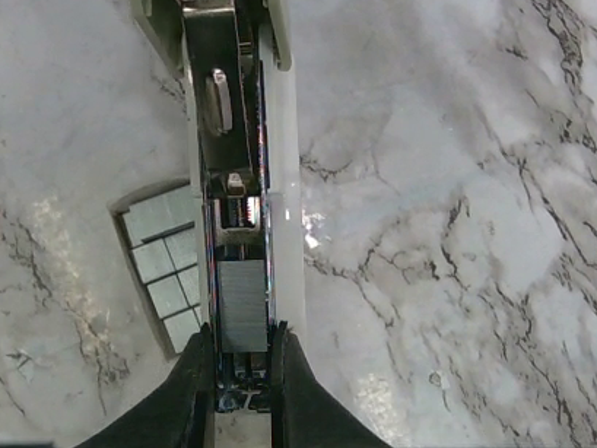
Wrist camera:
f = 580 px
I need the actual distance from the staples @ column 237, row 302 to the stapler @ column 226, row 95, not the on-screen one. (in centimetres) They're about 4.9 cm apart.
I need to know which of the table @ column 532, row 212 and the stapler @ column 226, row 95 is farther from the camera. The table is farther.
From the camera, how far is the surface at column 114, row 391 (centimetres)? Depth: 18.7 cm.
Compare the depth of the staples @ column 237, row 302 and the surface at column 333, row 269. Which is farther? The surface at column 333, row 269 is the farther one.
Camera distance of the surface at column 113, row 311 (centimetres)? 19.2 cm or so.
